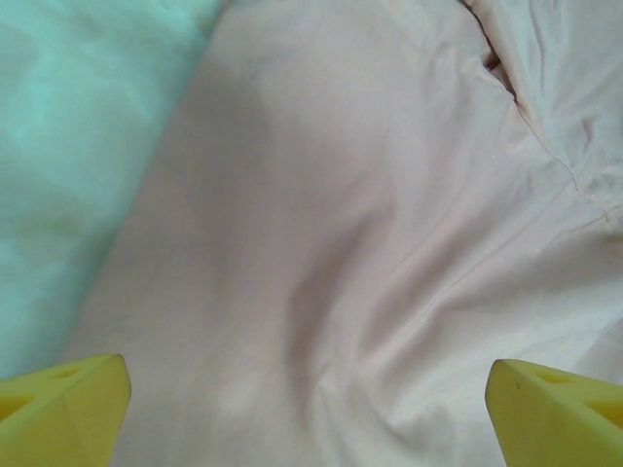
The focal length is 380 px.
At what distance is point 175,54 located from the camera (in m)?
0.172

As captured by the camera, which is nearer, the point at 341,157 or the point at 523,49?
the point at 341,157

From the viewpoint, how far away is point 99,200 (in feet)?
0.493

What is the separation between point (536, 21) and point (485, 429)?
0.338m

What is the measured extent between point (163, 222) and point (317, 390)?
109 millimetres

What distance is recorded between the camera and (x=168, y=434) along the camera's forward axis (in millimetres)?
153

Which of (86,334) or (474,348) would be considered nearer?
(86,334)

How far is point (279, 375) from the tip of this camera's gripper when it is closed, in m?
0.092

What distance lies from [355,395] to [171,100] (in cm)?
17.0

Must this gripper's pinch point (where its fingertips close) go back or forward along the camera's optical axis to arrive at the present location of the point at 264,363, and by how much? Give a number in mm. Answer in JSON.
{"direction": "forward", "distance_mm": 83}

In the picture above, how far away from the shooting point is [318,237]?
19.9cm

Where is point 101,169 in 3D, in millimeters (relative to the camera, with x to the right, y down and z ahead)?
(-81, -27, 152)

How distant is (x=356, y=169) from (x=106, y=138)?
12.6 cm

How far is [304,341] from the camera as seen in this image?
18.8cm

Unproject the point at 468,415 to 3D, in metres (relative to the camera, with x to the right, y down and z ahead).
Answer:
(0.103, 0.113, 0.238)

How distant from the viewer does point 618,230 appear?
0.369 meters

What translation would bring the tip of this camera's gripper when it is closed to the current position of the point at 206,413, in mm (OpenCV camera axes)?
(-42, 40, 68)

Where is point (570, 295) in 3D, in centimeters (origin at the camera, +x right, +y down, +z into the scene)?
(22.0, 4.9, 31.4)

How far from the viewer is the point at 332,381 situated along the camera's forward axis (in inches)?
7.60

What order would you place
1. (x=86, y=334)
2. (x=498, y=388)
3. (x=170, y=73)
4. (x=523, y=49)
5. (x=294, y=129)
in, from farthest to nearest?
(x=523, y=49)
(x=294, y=129)
(x=170, y=73)
(x=86, y=334)
(x=498, y=388)

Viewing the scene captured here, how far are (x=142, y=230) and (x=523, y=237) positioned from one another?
0.267 meters

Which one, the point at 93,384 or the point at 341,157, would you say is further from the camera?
the point at 341,157

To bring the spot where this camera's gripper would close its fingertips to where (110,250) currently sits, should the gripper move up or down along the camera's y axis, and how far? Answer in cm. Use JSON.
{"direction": "up", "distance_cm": 2.9}

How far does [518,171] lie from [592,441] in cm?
27.5

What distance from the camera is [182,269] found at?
0.535 feet

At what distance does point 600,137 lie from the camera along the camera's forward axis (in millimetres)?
371

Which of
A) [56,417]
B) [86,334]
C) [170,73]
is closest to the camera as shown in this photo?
[56,417]
